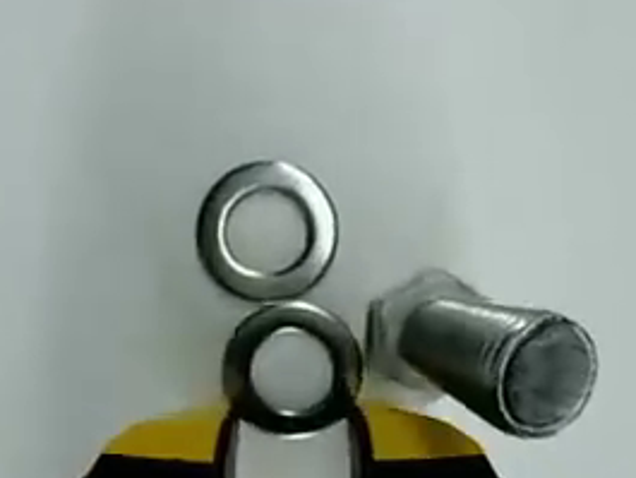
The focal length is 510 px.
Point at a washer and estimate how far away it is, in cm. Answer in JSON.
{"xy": [253, 178], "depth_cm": 13.6}
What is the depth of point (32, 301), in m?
0.135
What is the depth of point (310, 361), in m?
0.128
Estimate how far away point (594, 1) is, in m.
0.146
